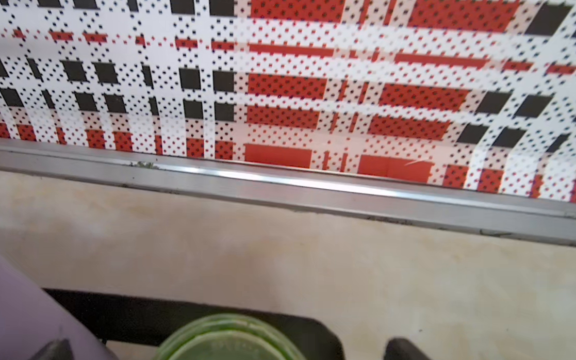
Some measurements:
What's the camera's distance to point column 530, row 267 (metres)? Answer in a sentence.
Measured from the camera, point column 530, row 267 is 0.305 metres away.
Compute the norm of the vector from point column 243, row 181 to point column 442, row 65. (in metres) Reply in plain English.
Straight-line distance, point column 243, row 181 to point column 442, row 65: 0.191 metres.
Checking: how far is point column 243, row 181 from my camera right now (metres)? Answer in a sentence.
By my estimate, point column 243, row 181 is 0.343 metres from the camera.
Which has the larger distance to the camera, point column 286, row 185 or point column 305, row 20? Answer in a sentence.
As for point column 286, row 185 and point column 305, row 20, the farther away is point column 286, row 185.
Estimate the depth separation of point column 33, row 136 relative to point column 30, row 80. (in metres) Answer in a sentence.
From the viewpoint, point column 33, row 136 is farther than point column 30, row 80 by approximately 0.047 metres.
